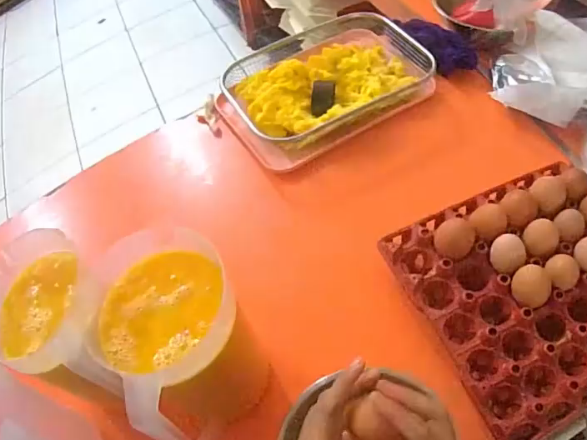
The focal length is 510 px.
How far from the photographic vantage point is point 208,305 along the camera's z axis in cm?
41.4

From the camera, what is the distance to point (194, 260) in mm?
442

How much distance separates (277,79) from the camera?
77.8 cm

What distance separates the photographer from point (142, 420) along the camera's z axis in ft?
1.136

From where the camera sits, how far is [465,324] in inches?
20.65

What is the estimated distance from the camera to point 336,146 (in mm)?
729

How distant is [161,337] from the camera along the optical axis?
407 millimetres

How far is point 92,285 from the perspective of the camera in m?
0.442

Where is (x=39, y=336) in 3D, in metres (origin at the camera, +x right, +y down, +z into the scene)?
(-0.239, 0.093, 0.426)

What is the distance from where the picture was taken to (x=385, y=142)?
0.721 m
